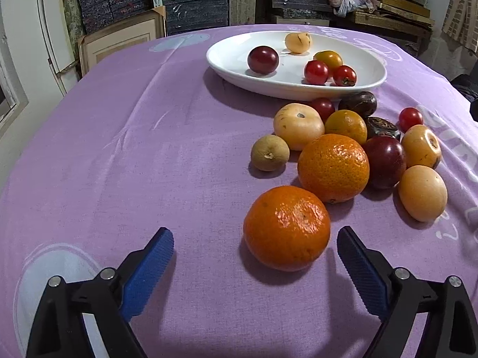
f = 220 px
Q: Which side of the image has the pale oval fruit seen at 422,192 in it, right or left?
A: right
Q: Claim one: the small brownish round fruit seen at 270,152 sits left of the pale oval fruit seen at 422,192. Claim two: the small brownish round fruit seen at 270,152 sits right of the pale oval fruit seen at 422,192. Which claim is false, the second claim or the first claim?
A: the second claim
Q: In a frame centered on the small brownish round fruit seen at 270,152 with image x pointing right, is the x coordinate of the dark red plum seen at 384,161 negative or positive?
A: positive
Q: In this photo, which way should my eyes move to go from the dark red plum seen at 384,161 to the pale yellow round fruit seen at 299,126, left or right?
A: left
